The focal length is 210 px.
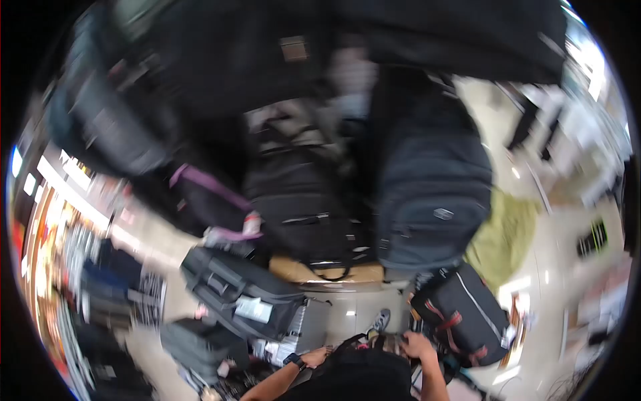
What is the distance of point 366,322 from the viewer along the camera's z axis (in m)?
1.356

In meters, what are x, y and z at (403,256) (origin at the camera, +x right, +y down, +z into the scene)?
(0.252, 0.166, 0.613)

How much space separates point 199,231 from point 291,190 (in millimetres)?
604

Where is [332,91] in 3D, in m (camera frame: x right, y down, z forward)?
(0.019, -0.306, 0.498)

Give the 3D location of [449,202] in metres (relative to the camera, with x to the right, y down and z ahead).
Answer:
(0.245, -0.003, 0.353)

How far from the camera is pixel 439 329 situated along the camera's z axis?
599 millimetres

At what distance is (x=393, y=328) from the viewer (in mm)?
1189

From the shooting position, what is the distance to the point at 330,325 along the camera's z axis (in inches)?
51.22

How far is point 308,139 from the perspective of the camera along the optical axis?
0.465 metres

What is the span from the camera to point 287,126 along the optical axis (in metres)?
0.429

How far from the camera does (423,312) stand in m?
0.706

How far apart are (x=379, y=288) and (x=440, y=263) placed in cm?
82.0

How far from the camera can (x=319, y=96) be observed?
0.497 m

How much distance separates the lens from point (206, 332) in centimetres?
67.9
